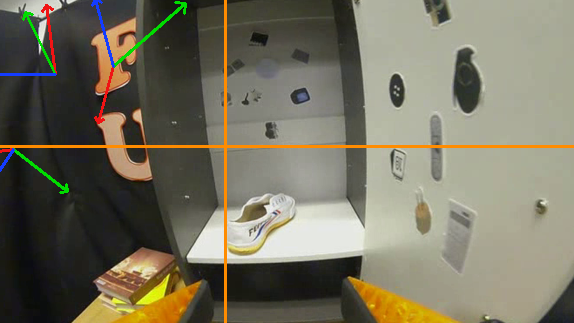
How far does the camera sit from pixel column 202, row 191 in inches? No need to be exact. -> 26 inches
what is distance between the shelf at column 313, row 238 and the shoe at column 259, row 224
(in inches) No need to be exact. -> 5 inches
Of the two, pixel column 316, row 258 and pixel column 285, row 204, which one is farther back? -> pixel column 285, row 204
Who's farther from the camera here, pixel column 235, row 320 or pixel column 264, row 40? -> pixel column 264, row 40
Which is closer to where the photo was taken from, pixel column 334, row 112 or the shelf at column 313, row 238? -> the shelf at column 313, row 238
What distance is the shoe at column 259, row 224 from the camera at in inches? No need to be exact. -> 21 inches
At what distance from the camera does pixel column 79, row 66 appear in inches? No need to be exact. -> 28 inches
